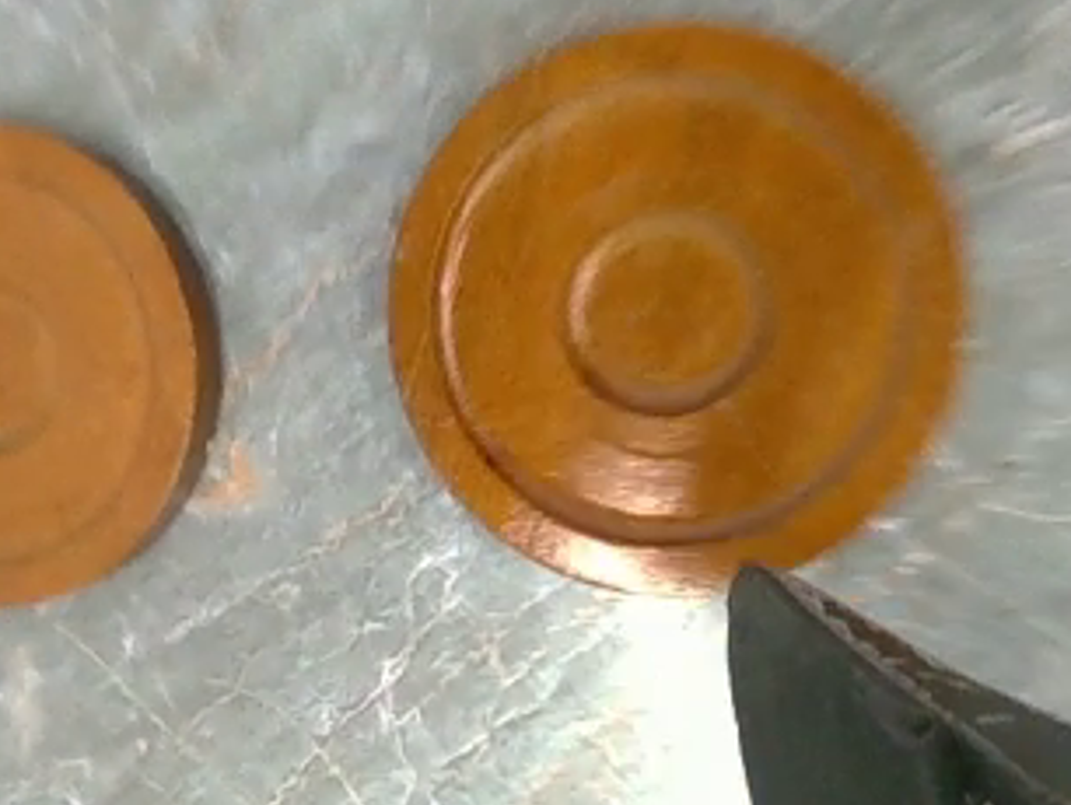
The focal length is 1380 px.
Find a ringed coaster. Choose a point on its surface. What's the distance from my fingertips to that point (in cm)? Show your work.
Where the fingertips would meet: at (348, 612), depth: about 14.9 cm
Ringed coaster: at (677, 313), depth: about 26.5 cm
Ahead = object depth - fingertip depth = 26.5 - 14.9 = 11.6 cm
Right of the fingertips: about 6.2 cm
Down from the fingertips: about -4.2 cm
Total distance = sqrt(ahead^2 + right^2 + down^2) = sqrt(11.6^2 + 6.2^2 + (-4.2)^2) = 13.8 cm
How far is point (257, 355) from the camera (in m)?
0.300
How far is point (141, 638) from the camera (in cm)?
31.7
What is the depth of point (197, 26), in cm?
29.7
